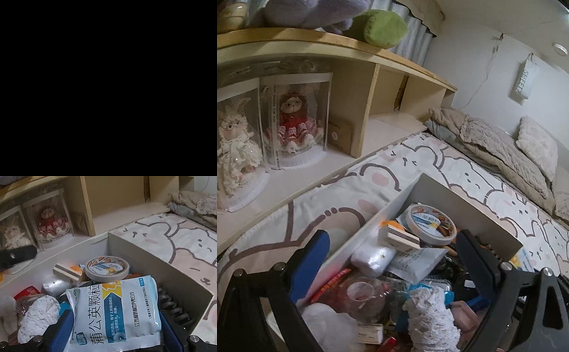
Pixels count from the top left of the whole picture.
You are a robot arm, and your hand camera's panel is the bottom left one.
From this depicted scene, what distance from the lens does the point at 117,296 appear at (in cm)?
11.4

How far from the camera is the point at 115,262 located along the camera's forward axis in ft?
0.987

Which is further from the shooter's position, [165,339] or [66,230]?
[66,230]

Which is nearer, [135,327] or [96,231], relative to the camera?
[135,327]

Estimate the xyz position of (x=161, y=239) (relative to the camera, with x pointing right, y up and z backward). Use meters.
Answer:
(0.207, 0.099, -0.494)

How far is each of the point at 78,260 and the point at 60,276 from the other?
2.24 inches

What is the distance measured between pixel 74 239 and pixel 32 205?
22.3 cm

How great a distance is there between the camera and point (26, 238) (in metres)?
0.431

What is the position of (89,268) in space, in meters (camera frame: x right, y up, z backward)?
(-0.037, -0.008, -0.262)

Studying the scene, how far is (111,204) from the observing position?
2.585ft

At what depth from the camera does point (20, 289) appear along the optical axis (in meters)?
0.223

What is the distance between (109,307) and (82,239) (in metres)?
0.429

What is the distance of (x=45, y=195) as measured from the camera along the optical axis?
38.3 centimetres

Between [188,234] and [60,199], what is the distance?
21.49 inches

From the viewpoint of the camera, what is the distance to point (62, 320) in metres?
0.090

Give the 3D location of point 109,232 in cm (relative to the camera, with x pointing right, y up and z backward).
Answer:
(0.1, 7.3, -31.1)

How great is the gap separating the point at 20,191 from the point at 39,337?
38.9 cm

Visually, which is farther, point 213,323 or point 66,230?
point 66,230

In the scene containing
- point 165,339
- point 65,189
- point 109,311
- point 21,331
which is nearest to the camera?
point 165,339

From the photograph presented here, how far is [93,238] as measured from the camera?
0.295m

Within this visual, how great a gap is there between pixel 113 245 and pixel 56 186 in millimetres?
340

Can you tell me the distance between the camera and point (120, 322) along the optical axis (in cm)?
9.8

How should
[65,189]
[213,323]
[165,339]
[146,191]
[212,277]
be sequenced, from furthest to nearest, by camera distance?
[146,191] → [65,189] → [212,277] → [213,323] → [165,339]
